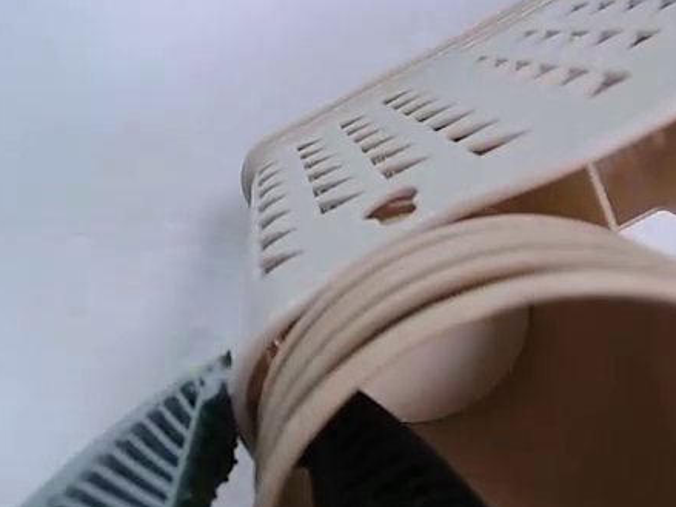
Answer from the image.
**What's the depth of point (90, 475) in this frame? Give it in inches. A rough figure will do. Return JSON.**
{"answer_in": 4}

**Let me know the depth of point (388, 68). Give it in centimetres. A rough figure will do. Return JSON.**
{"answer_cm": 28}

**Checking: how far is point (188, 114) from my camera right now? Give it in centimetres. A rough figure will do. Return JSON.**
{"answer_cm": 30}

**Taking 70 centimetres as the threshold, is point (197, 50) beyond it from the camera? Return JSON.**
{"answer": false}

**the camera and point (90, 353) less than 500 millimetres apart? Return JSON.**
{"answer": true}

